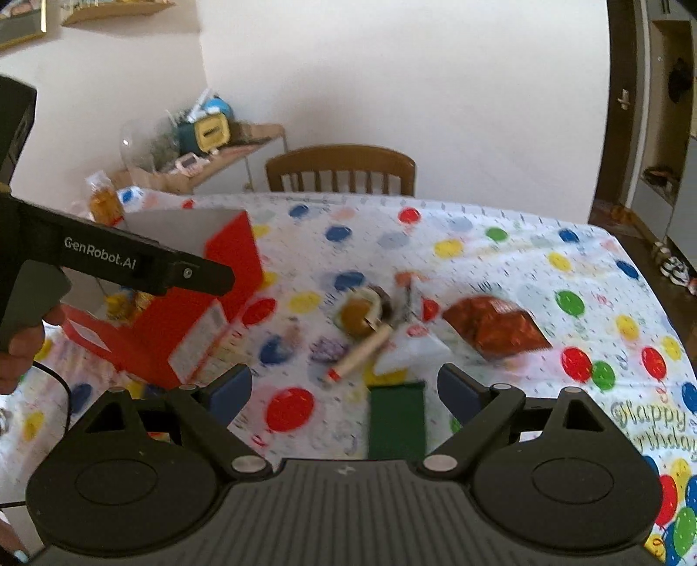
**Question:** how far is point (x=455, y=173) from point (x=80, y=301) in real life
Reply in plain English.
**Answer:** That's roughly 46.9 inches.

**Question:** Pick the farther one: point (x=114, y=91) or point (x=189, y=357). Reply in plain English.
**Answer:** I think point (x=114, y=91).

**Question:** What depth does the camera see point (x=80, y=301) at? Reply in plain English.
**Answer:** That's 15.1 inches.

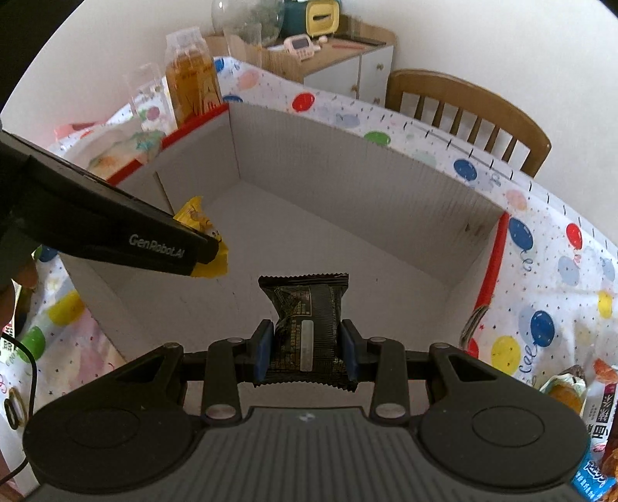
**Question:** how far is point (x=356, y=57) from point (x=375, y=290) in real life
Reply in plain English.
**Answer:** That's roughly 27.5 inches.

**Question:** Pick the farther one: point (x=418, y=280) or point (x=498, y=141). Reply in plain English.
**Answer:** I think point (x=498, y=141).

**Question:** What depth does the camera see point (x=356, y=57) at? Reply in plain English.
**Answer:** That's 25.1 inches.

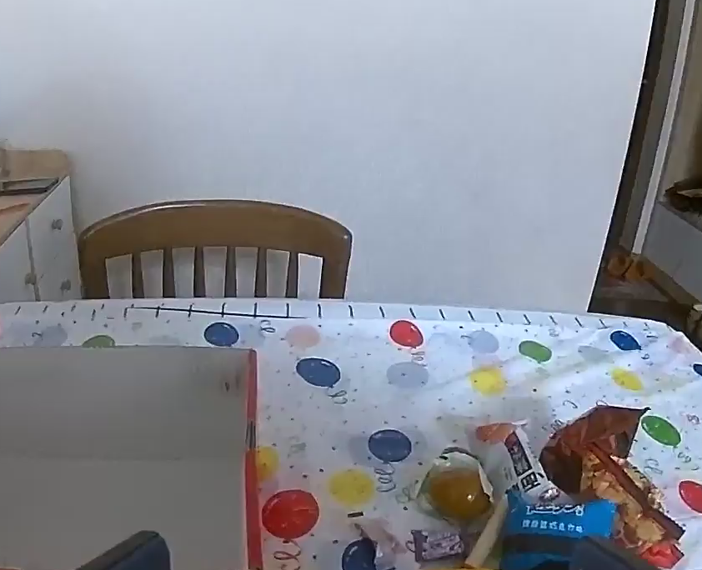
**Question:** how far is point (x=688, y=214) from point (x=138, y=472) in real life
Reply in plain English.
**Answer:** That's roughly 115.3 inches.

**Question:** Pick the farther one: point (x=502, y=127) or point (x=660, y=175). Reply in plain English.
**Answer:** I think point (x=660, y=175).

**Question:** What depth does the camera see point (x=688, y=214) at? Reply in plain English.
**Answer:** That's 106.8 inches.

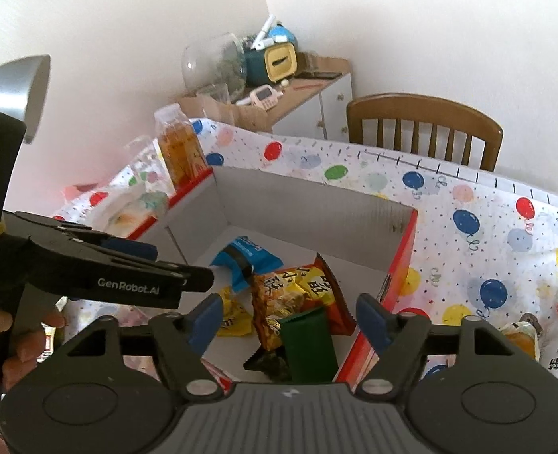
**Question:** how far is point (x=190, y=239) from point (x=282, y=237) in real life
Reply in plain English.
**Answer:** That's roughly 4.9 inches.

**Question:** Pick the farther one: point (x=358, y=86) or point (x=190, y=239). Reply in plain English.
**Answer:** I think point (x=358, y=86).

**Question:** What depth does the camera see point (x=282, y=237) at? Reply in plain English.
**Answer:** That's 15.8 inches.

